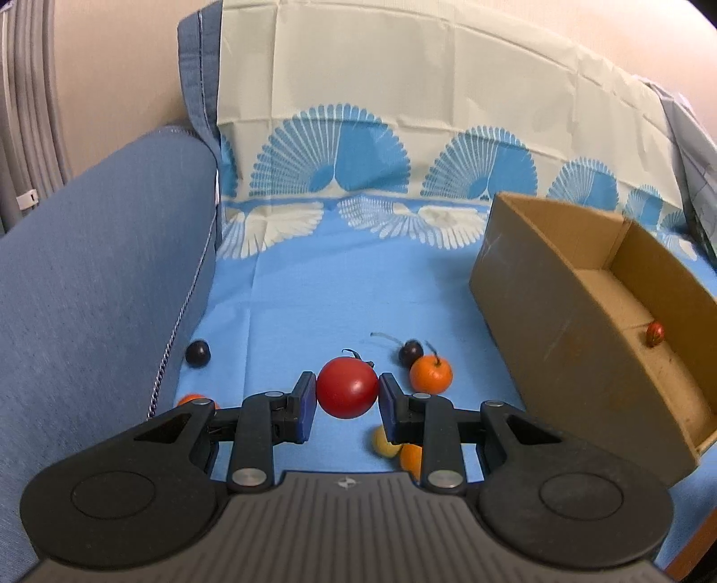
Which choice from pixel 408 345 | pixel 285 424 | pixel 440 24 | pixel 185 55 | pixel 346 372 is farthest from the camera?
pixel 440 24

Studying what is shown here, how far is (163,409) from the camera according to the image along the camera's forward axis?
0.789 ft

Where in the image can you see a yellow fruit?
(384, 442)

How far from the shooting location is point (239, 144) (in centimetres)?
46.9

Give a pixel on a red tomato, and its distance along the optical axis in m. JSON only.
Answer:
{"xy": [347, 387], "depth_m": 0.141}

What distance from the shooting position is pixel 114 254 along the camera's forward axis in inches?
8.03

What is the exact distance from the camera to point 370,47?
43.3 cm

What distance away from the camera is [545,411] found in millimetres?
251

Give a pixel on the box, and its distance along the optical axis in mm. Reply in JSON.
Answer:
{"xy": [560, 314], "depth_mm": 240}

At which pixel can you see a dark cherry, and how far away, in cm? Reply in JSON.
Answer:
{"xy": [409, 352], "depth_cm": 31.0}

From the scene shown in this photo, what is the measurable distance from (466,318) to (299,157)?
35.7 cm

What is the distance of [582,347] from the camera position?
0.21 m

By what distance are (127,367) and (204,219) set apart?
261 mm

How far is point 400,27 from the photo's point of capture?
420 mm

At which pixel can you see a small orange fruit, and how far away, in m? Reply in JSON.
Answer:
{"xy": [431, 373], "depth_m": 0.282}

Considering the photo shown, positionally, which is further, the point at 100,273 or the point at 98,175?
the point at 98,175

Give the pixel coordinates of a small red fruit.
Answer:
(655, 334)

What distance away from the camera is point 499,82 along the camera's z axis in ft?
1.59

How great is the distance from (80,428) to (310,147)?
0.50 m

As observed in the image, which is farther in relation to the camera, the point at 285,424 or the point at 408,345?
the point at 408,345

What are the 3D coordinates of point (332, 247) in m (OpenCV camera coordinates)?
(-0.023, -0.075, 0.460)

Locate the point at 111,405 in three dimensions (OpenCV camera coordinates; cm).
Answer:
(-14.8, 6.5, 16.2)

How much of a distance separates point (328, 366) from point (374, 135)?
475 mm
